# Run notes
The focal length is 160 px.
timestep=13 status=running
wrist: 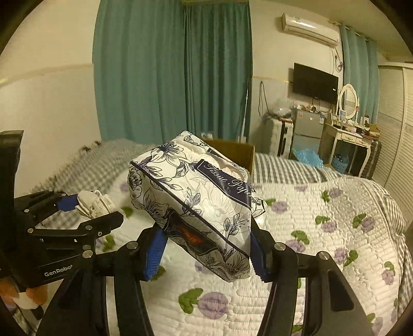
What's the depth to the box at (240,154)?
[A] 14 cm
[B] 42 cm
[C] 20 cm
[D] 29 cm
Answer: B
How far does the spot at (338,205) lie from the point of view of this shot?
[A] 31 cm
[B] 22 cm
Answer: A
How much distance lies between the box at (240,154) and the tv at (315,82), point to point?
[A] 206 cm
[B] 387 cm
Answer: A
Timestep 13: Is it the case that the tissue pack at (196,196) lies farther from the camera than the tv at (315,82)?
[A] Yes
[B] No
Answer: B
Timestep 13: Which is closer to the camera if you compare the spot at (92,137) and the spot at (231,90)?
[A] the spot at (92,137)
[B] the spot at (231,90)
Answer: A
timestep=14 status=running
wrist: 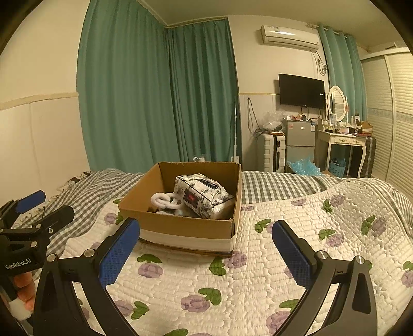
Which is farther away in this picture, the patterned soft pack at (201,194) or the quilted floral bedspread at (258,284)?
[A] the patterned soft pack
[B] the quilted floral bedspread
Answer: A
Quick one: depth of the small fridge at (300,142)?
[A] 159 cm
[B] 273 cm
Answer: A
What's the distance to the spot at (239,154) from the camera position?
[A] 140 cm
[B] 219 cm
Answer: B
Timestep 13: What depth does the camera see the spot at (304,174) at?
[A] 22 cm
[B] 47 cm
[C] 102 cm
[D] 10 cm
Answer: B
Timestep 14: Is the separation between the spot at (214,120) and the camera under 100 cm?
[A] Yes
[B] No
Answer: B
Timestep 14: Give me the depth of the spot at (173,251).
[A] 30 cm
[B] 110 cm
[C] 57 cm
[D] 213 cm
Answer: A
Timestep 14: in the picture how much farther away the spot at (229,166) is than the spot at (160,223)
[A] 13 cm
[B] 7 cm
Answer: A
